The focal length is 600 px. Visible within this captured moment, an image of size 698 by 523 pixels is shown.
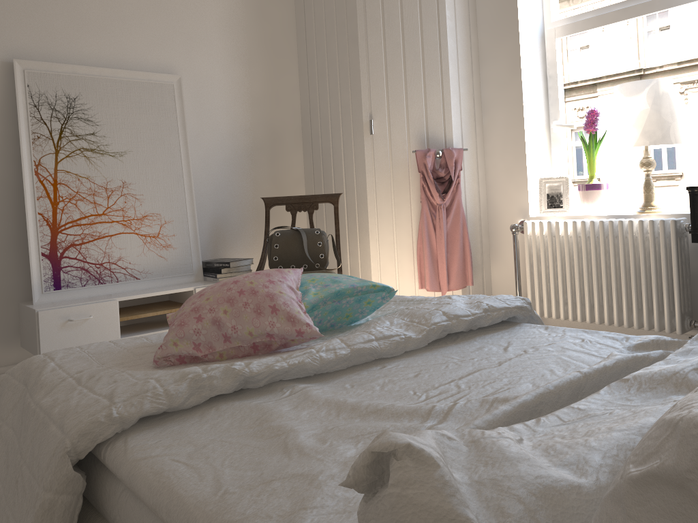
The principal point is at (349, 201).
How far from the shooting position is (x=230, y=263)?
3.22 meters

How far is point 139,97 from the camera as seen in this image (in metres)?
3.24

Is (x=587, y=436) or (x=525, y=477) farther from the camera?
(x=587, y=436)

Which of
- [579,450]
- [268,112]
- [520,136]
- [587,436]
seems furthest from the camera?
[268,112]

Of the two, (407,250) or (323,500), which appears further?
(407,250)

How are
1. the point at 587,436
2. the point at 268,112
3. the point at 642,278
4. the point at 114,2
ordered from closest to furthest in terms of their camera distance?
the point at 587,436 → the point at 642,278 → the point at 114,2 → the point at 268,112

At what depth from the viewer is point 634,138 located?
9.49 feet

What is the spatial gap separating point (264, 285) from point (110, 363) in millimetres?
380

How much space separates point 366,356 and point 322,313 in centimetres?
28

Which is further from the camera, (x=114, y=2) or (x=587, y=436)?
(x=114, y=2)

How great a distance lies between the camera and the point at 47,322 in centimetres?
264

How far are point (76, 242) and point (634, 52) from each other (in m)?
3.03

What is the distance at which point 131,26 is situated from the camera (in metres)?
3.27

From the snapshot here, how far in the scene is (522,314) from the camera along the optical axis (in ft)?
5.39

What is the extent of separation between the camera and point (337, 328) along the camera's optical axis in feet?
5.38

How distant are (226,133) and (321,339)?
2.33 m

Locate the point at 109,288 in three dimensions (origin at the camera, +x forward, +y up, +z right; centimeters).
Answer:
(299, -44, -119)

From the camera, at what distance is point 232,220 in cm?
362

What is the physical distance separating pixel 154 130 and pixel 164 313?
39.1 inches

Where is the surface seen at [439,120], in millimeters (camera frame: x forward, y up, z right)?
(3483, 468, 523)

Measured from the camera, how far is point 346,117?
3629mm

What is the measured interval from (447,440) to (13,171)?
2.86 m

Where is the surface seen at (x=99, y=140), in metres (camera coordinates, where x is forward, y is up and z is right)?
(3.07, 0.31, -1.27)
